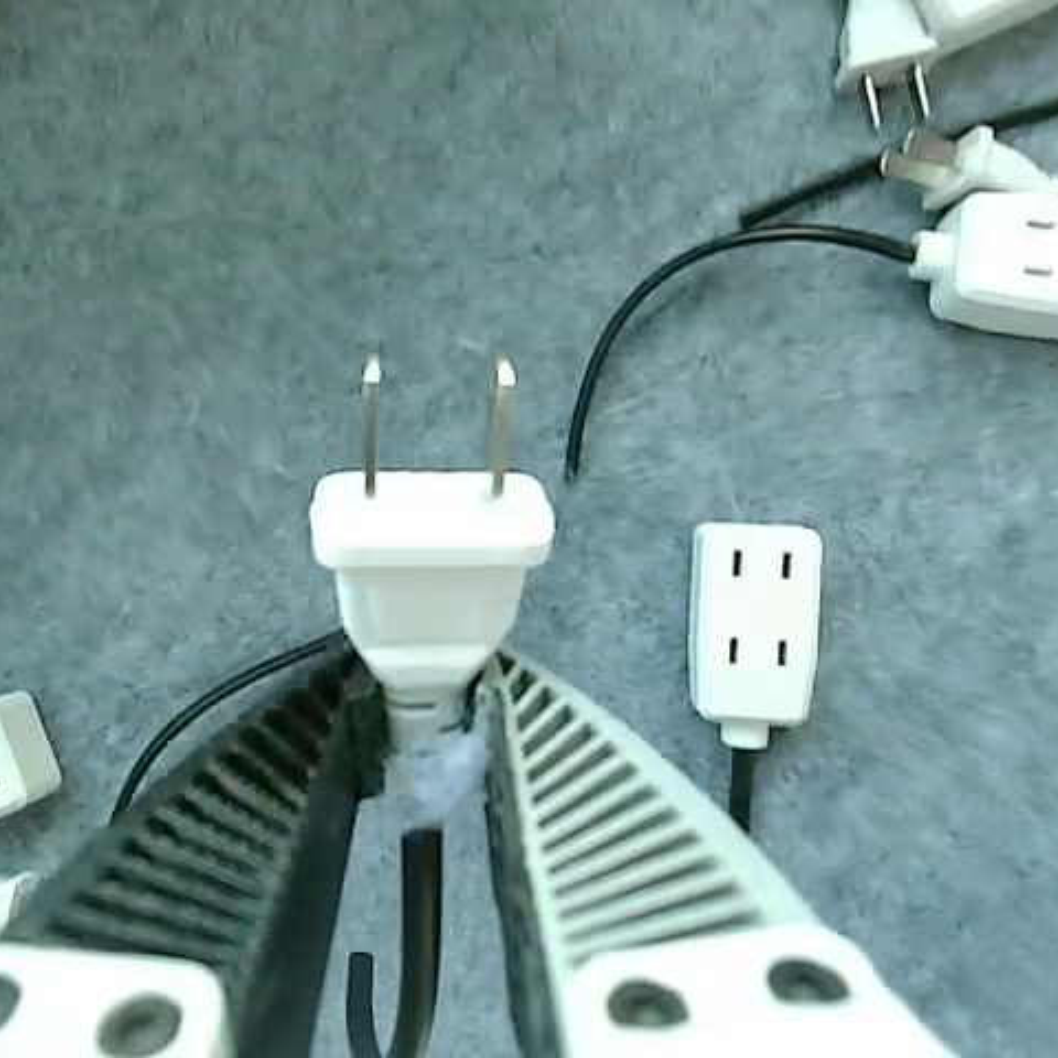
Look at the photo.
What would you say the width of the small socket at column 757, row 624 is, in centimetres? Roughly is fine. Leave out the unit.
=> 3
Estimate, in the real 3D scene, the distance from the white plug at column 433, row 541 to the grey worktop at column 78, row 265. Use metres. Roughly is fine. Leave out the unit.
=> 0.23
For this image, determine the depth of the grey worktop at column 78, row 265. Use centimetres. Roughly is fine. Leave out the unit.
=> 29
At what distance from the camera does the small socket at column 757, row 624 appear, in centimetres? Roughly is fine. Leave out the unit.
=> 25
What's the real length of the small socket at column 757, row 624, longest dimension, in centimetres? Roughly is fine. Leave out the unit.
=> 5
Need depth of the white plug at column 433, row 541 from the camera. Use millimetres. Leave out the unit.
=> 100
